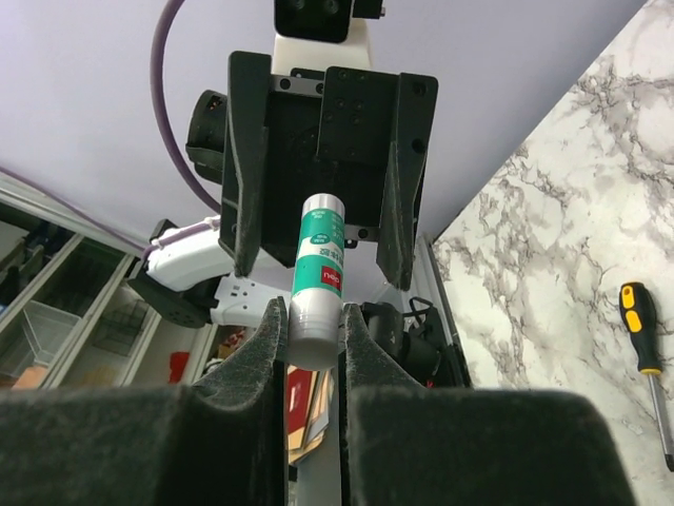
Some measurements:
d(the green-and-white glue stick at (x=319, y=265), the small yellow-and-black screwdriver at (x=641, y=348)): 14 inches
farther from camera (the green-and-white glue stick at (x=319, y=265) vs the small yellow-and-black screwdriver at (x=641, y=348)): the small yellow-and-black screwdriver
